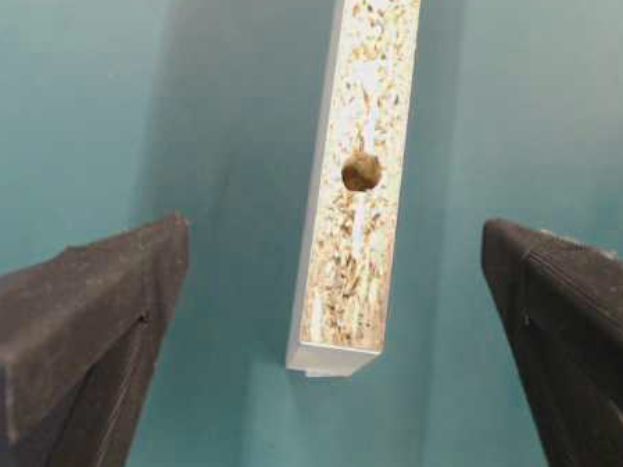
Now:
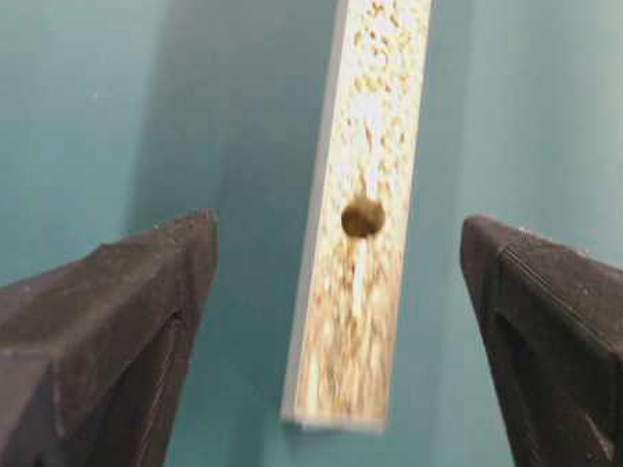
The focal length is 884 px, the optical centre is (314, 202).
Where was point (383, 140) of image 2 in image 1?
[380, 102]
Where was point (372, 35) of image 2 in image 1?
[369, 8]
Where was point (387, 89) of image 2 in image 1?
[383, 56]
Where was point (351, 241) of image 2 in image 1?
[351, 194]
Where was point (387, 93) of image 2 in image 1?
[383, 60]
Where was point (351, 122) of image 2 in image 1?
[350, 86]
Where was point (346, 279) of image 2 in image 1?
[346, 225]
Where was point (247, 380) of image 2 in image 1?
[254, 335]
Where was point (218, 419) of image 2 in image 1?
[227, 370]
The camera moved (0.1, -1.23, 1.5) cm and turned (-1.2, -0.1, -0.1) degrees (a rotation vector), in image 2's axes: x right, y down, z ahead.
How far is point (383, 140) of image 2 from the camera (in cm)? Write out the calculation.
In image 1: (380, 102)
Lens distortion: small
Corrected for the turn = (380, 102) rotated by (1.2, 0.1, 0.1) degrees = (382, 83)
Disparity in y = 83 − 140 = -57 px
Pixels from centre = 83 − 202 = -119 px
Depth = (focal length × move down − pixels from centre × move ahead) / disparity = (884 × (-1.23) − (-119) × 1.5) / (-57) = (-1087.32 − (-178.5)) / (-57) = -908.82 / (-57) = 15.9 cm
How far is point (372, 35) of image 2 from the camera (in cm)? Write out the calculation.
In image 1: (369, 8)
Lens distortion: small
Corrected for the turn = (369, 8) rotated by (1.2, 0.1, 0.1) degrees = (371, -11)
Disparity in y = -11 − 35 = -46 px
Pixels from centre = -11 − 202 = -213 px
Depth = (focal length × move down − pixels from centre × move ahead) / disparity = (884 × (-1.23) − (-213) × 1.5) / (-46) = (-1087.32 − (-319.5)) / (-46) = -767.82 / (-46) = 16.7 cm
